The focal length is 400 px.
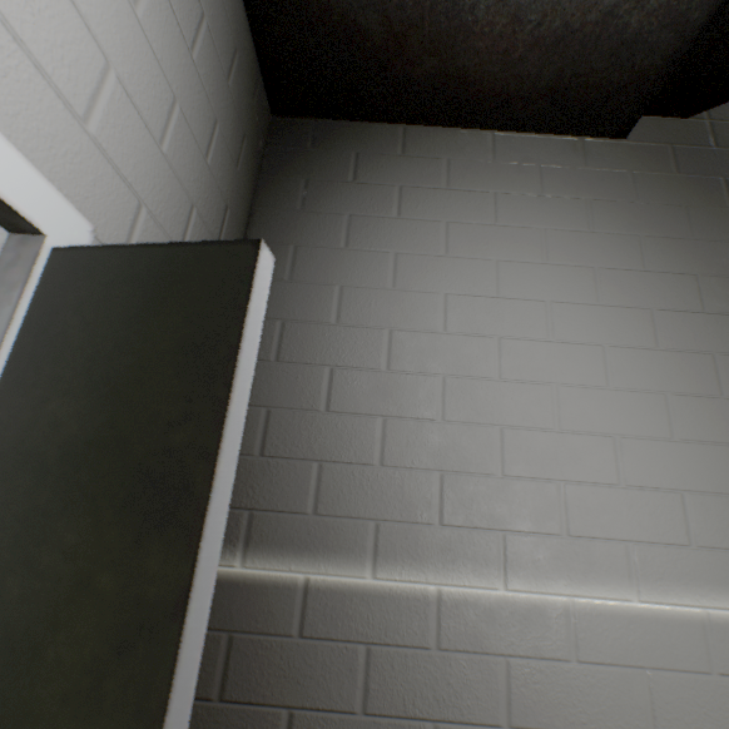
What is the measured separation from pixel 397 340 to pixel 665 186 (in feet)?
4.50

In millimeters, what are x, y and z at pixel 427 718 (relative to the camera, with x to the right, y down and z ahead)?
(176, 976, 1113)

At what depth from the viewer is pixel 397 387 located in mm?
1415

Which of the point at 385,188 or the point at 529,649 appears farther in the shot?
the point at 385,188

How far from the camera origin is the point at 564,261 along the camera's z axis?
157 centimetres

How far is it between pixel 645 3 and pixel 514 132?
1.89 feet

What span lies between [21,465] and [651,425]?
1662 mm

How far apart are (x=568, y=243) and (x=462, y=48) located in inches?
33.0

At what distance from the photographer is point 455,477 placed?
51.8 inches

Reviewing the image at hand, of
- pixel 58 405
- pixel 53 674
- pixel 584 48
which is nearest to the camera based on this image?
pixel 53 674

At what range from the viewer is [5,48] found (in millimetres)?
590

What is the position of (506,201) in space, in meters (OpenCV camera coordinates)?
(0.60, -0.69, 1.67)

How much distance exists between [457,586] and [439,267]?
111cm

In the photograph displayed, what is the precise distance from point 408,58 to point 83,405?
65.9 inches

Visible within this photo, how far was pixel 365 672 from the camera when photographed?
1.15m

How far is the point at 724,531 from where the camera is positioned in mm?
1251

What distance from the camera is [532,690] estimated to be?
1.13 metres

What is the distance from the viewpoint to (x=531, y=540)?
125cm

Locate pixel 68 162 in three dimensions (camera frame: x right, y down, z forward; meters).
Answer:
(-0.52, -0.36, 0.72)

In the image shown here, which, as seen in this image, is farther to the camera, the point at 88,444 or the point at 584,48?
the point at 584,48

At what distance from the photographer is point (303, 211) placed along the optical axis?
1.66 metres

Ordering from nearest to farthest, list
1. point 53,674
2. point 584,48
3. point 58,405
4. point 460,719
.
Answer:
point 53,674 < point 58,405 < point 460,719 < point 584,48

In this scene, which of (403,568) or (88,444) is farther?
(403,568)
